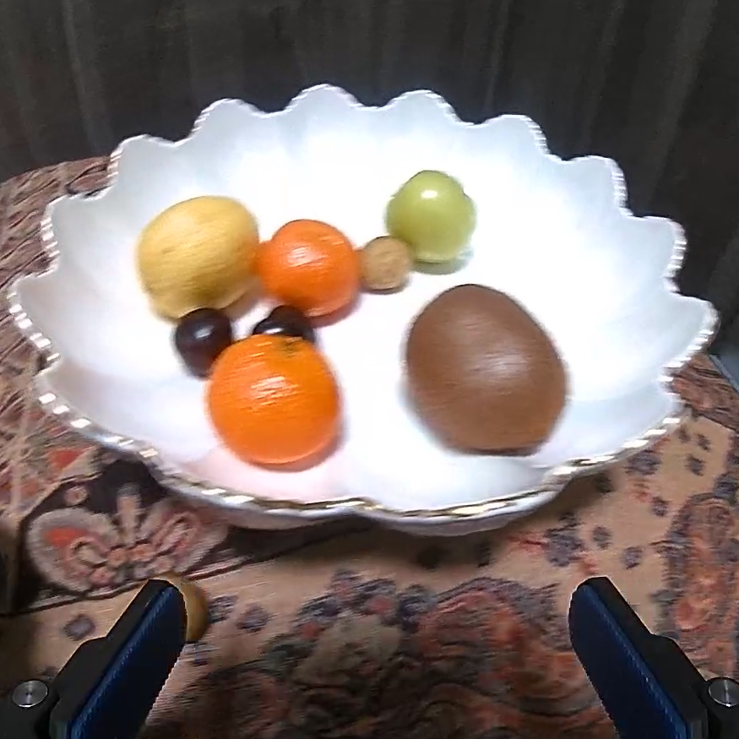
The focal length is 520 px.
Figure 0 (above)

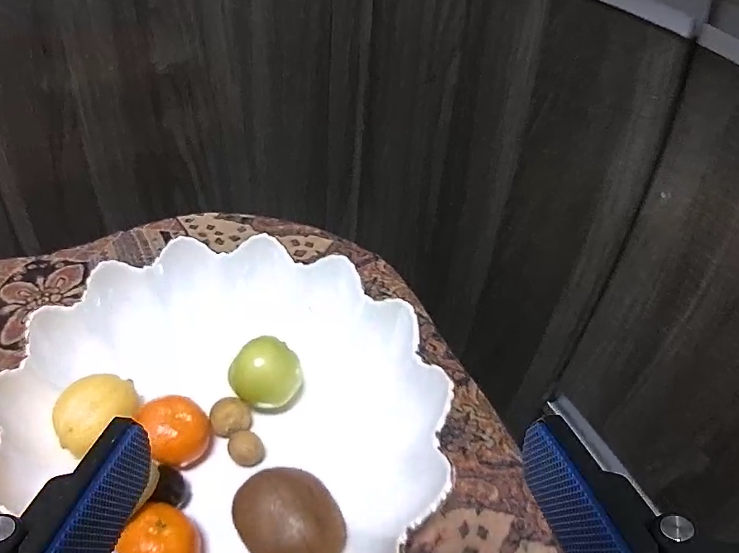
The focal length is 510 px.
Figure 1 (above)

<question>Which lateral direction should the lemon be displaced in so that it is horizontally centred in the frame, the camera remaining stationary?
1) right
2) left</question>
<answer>1</answer>
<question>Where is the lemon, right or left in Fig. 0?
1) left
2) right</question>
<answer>1</answer>
